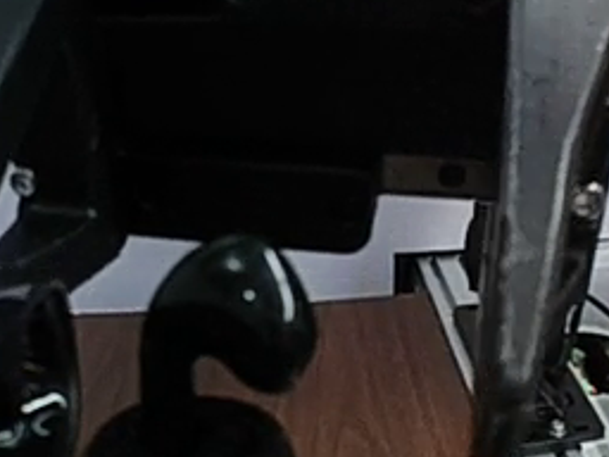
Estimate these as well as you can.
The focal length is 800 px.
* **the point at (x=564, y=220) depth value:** 0.086 meters
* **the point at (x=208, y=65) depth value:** 0.146 meters
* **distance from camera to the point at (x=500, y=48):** 0.132 meters
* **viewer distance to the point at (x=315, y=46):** 0.140 meters
